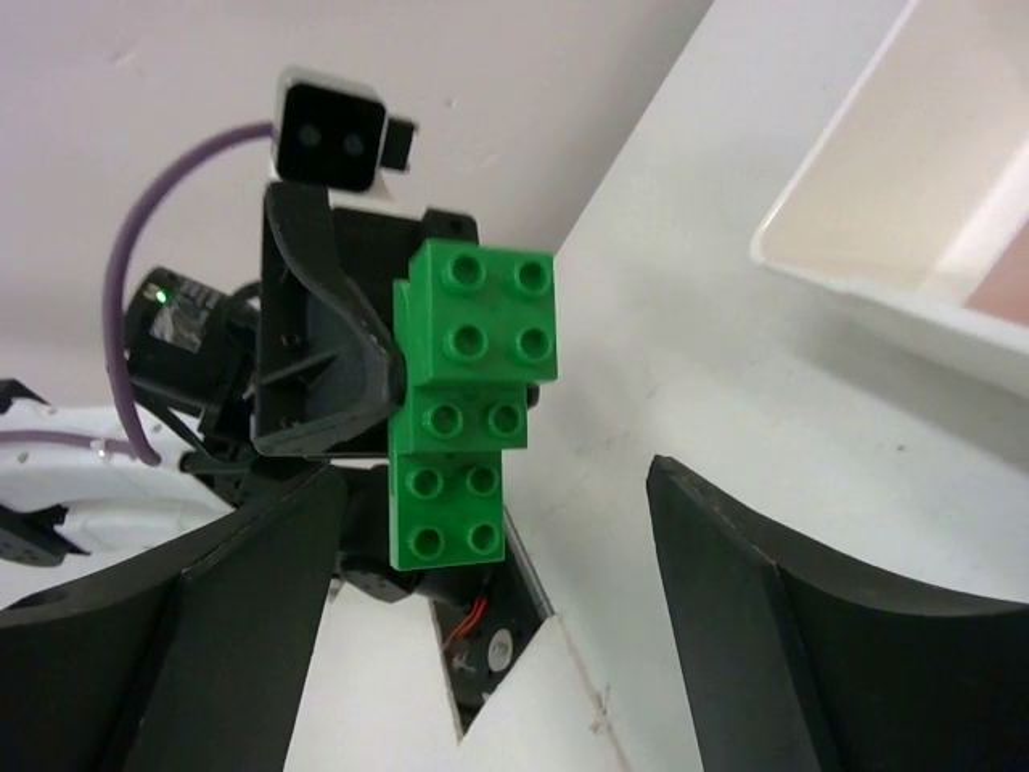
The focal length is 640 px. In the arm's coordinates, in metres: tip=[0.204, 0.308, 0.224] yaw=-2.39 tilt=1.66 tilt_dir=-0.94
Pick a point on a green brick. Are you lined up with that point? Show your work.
Green brick: at (444, 494)
Spot straight below the gripper: (944, 692)
Gap right in the picture ≈ -0.029 m
Gap up in the picture ≈ 0.013 m
Picture right, in the arm's axes = (cos(yaw), sin(yaw)) = (cos(-2.39), sin(-2.39)) = (-0.731, -0.683)
Picture up, in the arm's axes = (-sin(yaw), cos(yaw)) = (0.683, -0.731)
Move = gap right × picture right + gap up × picture up = -0.029 × (-0.731, -0.683) + 0.013 × (0.683, -0.731) = (0.030, 0.010) m
New position = tip + move = (0.204, 0.308) + (0.030, 0.010) = (0.234, 0.318) m
Length of the move = √(0.030² + 0.010²) = 0.032 m
Lined up (within 0.02 m)? 0.032 ≥ 0.02, so no
